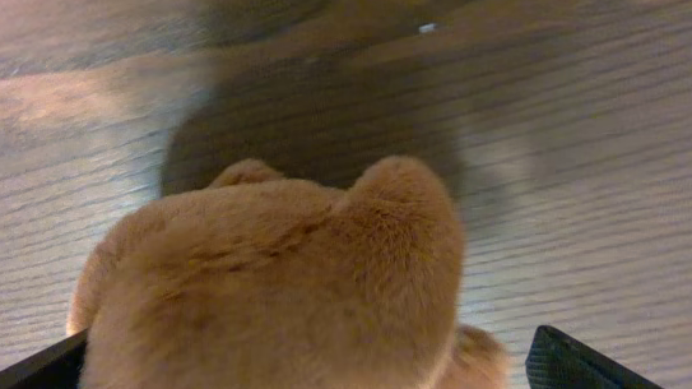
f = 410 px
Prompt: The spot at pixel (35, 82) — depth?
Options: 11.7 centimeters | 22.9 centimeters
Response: 11.7 centimeters

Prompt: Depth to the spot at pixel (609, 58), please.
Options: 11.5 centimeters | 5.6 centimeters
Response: 11.5 centimeters

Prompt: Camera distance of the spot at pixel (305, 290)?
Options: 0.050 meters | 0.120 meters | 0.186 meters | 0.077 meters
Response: 0.077 meters

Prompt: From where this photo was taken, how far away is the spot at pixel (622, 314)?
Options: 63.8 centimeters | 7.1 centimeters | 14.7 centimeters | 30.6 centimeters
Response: 14.7 centimeters

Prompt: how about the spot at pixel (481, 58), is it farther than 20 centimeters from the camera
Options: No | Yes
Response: No

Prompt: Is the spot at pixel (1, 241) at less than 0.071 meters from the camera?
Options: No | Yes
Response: No

